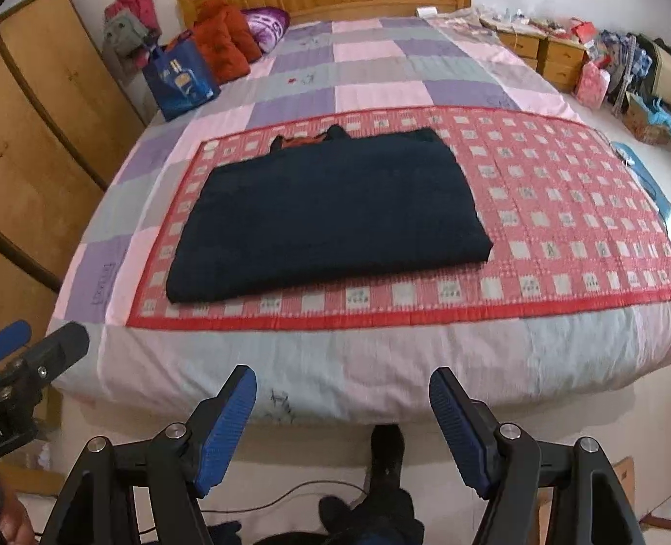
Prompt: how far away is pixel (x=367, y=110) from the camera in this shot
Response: 83.1 cm

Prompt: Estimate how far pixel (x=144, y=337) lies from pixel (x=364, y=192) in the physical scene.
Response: 57.2 cm

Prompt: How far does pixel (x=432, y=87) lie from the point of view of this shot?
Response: 87.1 cm

